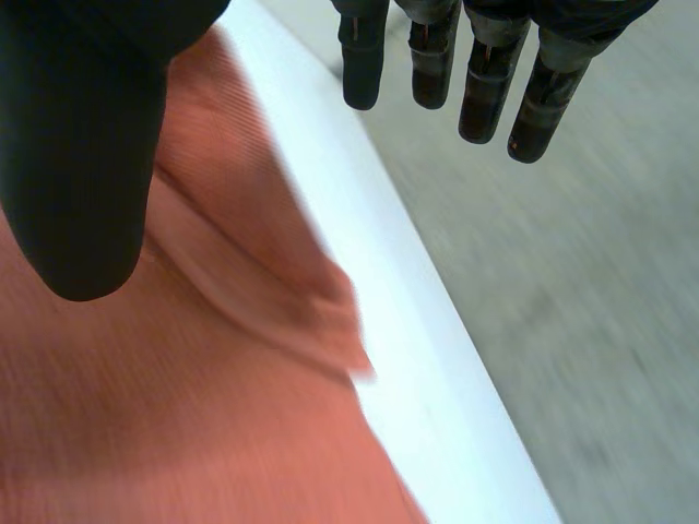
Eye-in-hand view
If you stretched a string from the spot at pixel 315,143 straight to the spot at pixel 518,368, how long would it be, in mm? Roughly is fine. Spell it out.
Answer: four hundred millimetres
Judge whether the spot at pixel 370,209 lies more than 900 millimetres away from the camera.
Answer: nope
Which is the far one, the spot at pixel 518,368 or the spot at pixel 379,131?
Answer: the spot at pixel 379,131
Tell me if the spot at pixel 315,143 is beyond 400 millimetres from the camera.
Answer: yep
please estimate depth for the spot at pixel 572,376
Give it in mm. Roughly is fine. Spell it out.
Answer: five hundred thirty-six millimetres
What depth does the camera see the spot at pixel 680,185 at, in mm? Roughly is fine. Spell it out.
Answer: five hundred fifteen millimetres
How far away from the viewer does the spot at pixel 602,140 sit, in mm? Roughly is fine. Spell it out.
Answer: five hundred seventy-five millimetres
